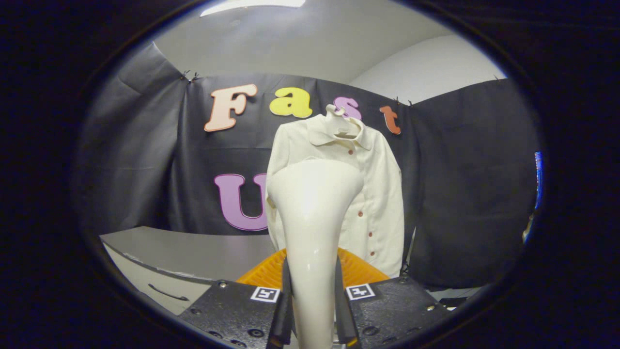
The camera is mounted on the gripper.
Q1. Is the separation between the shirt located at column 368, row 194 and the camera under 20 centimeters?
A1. Nope.

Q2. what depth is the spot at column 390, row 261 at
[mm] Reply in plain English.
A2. Seen from the camera, the spot at column 390, row 261 lies at a depth of 390 millimeters.

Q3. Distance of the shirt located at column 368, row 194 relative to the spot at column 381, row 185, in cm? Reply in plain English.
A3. In the real scene, the spot at column 381, row 185 and the shirt located at column 368, row 194 are separated by 5.9 centimeters, point to point.

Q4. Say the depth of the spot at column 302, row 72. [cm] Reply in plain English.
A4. The distance from the camera to the spot at column 302, row 72 is 175.4 centimeters.

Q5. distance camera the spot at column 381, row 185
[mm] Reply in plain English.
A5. In camera coordinates, the spot at column 381, row 185 has a depth of 447 millimeters.

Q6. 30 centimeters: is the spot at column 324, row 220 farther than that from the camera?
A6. Nope.

